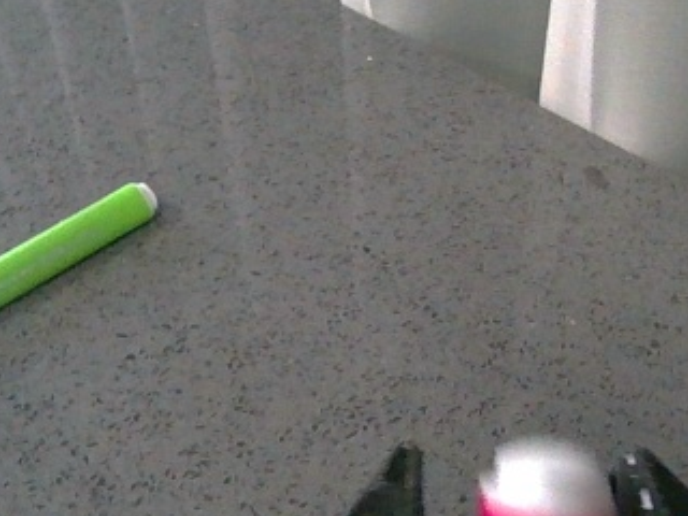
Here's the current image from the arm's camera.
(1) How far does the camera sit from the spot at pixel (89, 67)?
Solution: ~42.4 centimetres
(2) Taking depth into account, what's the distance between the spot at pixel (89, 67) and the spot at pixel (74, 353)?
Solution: ~18.7 centimetres
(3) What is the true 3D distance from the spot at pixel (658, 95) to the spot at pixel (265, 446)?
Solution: ~21.9 centimetres
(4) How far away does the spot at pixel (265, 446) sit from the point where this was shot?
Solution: ~25.4 centimetres
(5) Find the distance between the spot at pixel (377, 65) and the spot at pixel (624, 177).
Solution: ~13.2 centimetres
